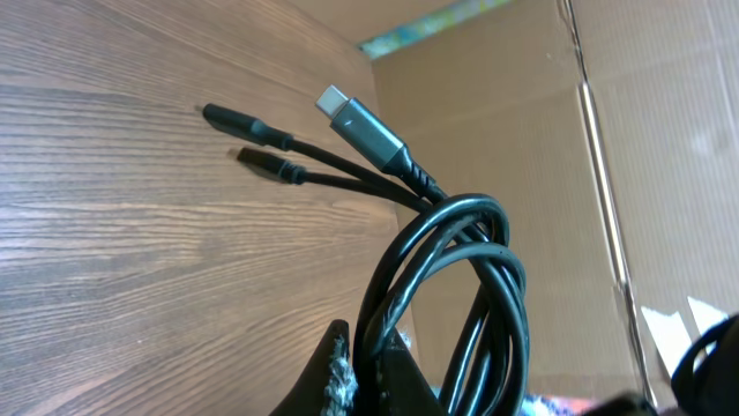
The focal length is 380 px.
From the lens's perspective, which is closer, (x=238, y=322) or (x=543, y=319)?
(x=238, y=322)

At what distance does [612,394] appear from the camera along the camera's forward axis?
0.69 metres

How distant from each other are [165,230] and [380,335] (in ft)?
1.35

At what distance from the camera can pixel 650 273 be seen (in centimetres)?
65.4

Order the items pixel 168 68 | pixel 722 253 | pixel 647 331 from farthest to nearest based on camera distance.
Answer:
pixel 647 331
pixel 722 253
pixel 168 68

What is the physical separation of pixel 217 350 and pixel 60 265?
7.55 inches

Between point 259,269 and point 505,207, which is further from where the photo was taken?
point 505,207

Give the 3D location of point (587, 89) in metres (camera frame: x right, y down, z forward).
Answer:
(0.408, -0.224, 0.703)

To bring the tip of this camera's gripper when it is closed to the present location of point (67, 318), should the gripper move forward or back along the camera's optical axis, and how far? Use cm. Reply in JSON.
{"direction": "forward", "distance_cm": 23.4}

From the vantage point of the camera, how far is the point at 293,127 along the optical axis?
0.64 m

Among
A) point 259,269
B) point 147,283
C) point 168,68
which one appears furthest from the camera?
point 259,269

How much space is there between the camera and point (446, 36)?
0.85 metres

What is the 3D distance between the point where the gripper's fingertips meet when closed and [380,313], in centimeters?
1.8

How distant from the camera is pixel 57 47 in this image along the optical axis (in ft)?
1.18

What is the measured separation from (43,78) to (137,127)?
3.44 inches

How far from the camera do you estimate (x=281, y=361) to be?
20.79 inches

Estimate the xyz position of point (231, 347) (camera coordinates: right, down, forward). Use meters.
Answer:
(-0.173, 0.173, 0.465)

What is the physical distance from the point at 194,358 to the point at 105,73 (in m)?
0.32

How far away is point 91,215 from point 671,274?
84.3 centimetres

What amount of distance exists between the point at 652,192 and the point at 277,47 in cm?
70.0

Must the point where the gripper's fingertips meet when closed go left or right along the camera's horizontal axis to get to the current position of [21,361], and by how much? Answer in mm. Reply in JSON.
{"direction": "left", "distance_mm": 281}

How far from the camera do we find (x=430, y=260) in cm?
9.3

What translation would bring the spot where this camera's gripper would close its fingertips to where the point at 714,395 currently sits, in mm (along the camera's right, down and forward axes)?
(165, 56, 83)

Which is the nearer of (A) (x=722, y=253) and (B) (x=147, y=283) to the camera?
(B) (x=147, y=283)

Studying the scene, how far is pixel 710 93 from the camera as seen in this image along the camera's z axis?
61.2cm

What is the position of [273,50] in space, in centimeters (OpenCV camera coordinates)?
(-16.5, -26.6, 62.9)

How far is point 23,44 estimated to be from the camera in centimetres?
33.7
